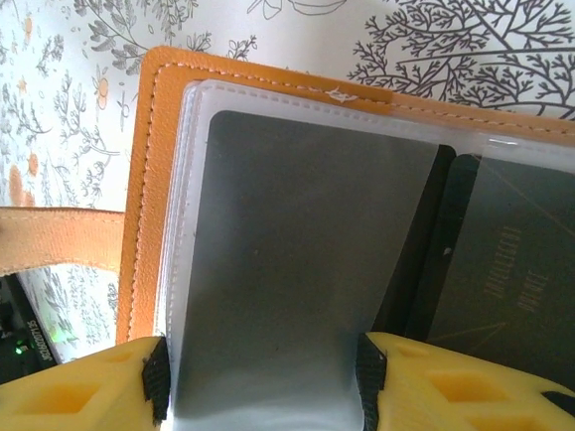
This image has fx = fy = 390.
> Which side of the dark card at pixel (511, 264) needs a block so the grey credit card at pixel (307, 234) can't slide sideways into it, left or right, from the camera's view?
Left
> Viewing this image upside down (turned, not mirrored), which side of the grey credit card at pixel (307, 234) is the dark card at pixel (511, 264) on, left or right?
Left
